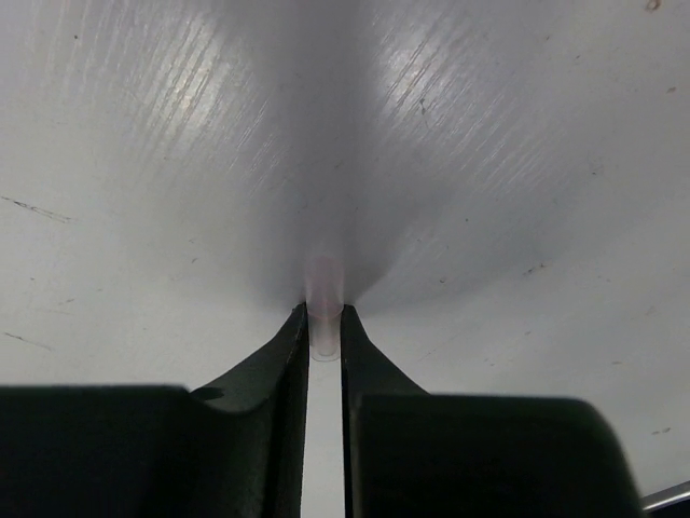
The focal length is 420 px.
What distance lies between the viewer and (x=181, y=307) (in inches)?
5.72

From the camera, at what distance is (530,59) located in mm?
96

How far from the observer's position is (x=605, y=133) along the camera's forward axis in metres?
0.108

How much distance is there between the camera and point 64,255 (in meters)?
0.128

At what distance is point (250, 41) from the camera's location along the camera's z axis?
91 millimetres

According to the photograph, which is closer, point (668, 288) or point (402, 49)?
point (402, 49)

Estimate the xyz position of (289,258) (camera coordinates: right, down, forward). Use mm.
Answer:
(-17, -1, 133)

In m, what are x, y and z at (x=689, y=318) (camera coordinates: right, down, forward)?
(0.133, 0.022, 0.160)

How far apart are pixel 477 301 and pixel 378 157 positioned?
68 mm

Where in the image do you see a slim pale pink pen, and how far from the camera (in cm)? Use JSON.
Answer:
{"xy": [323, 283], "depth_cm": 14.0}

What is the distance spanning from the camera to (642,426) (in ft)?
0.716

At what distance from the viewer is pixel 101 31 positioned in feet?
0.291

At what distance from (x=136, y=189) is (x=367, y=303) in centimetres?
8.0

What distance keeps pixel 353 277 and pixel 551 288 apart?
0.228 ft

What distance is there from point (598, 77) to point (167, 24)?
98 mm

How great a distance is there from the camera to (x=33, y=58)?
0.092 metres

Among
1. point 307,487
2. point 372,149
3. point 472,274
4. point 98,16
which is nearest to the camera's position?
point 98,16

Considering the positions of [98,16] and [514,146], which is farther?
[514,146]
